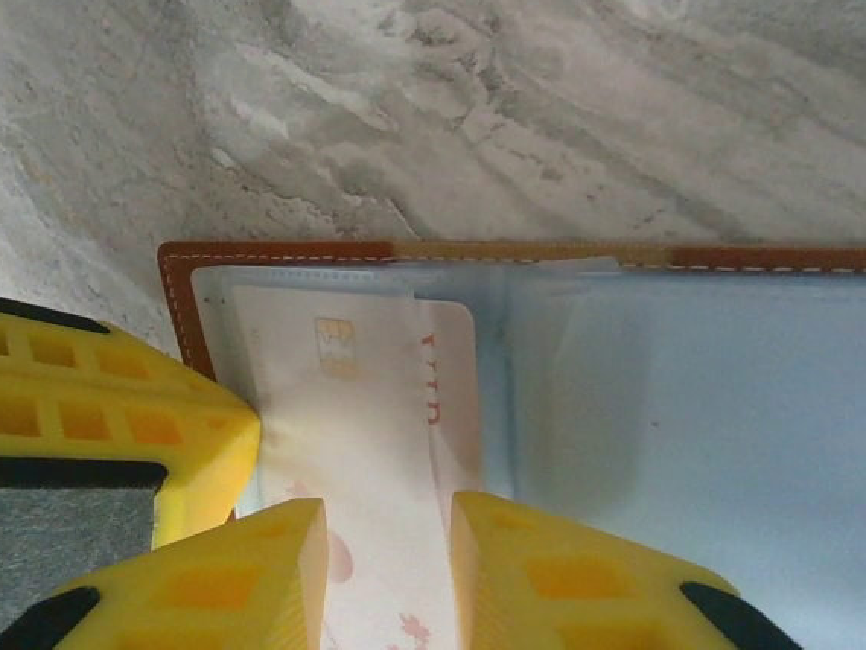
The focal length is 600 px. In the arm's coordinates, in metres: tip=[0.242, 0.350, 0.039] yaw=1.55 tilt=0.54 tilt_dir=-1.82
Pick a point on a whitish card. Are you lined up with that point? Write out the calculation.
Whitish card: pixel (350, 419)
Where the gripper would land: (424, 480)
Offset right in the picture ≈ -0.015 m
Offset up in the picture ≈ 0.008 m
Picture right, in the arm's axes = (cos(yaw), sin(yaw)) = (cos(1.55), sin(1.55)) = (0.021, 1.000)
Picture up, in the arm's axes = (-sin(yaw), cos(yaw)) = (-1.000, 0.021)
Move = offset right · picture right + offset up · picture up = -0.015 · (0.021, 1.000) + 0.008 · (-1.000, 0.021) = (-0.008, -0.015) m
Goal = tip + move = (0.242, 0.350) + (-0.008, -0.015) = (0.234, 0.335) m
Length of the move = √((-0.008)² + (-0.015)²) = 0.017 m
Lined up (within 0.02 m)? 0.017 < 0.02, so yes
